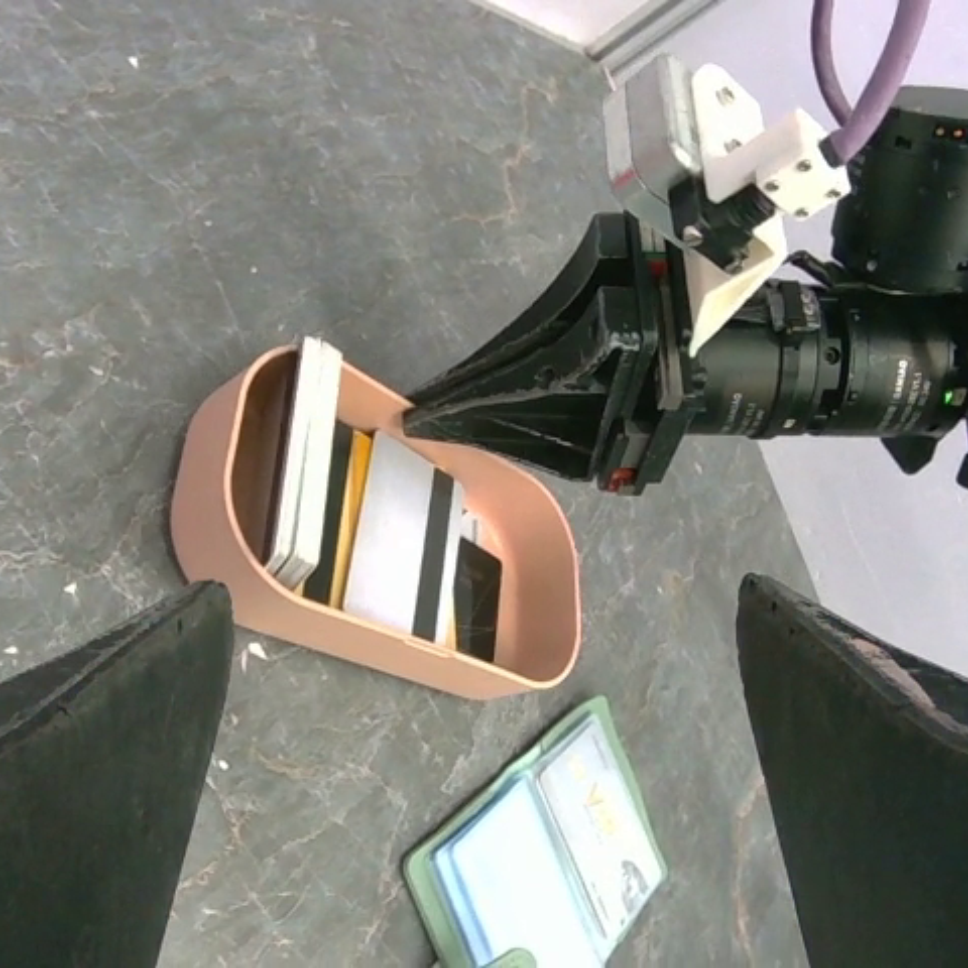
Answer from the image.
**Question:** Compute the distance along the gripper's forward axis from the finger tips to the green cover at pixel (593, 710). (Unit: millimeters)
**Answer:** 115 mm

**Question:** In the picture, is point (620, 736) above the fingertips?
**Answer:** no

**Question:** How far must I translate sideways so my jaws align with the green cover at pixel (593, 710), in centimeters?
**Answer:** 5.5 cm right

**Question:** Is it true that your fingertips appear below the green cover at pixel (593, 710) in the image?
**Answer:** no

